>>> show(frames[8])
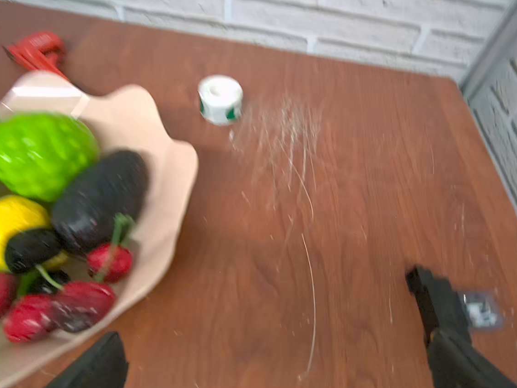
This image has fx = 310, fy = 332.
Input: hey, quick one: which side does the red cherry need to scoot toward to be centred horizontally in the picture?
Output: right
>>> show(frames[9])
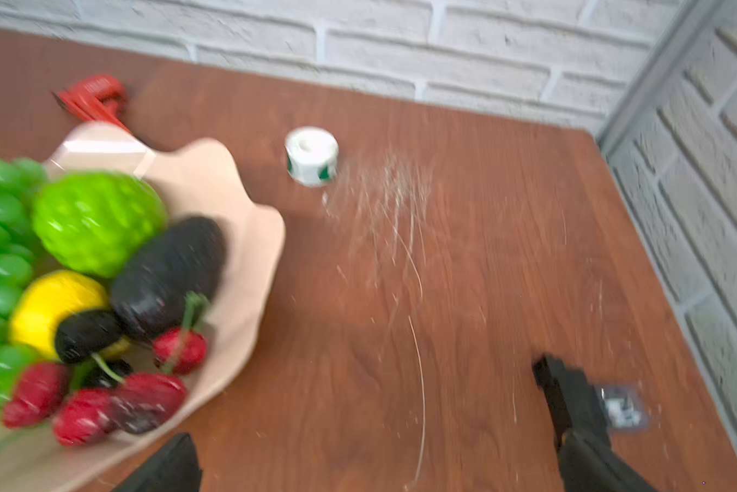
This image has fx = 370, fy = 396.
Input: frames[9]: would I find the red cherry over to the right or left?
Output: left
